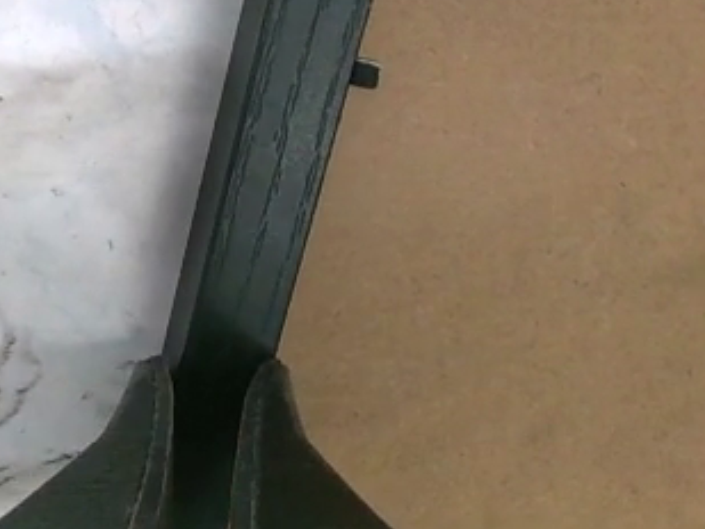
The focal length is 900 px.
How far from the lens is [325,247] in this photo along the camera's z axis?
14.5 cm

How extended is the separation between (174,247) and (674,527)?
0.403 ft

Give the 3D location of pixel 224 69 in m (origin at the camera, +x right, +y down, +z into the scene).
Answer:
(-0.020, -0.030, 0.139)

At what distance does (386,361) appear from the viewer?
6.13 inches

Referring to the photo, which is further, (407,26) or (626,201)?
(626,201)

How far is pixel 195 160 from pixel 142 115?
11 millimetres

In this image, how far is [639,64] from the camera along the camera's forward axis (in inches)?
5.86

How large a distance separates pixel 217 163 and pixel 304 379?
0.041 meters

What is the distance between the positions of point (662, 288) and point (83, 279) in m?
0.103

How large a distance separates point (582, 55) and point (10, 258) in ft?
0.316

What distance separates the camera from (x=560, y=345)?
166mm

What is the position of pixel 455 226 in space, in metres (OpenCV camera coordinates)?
(0.017, -0.006, 0.150)

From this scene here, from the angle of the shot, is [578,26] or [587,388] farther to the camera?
[587,388]

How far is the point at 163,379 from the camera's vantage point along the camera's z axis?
13.2 centimetres

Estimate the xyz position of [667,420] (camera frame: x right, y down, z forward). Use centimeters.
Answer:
(6.1, 3.1, 18.2)

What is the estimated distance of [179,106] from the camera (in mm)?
139

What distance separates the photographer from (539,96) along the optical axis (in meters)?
0.145

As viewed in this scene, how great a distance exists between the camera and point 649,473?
0.610 ft

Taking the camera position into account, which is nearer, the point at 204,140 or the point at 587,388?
the point at 204,140

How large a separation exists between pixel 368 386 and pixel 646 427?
6.1cm

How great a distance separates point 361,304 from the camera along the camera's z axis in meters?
0.150
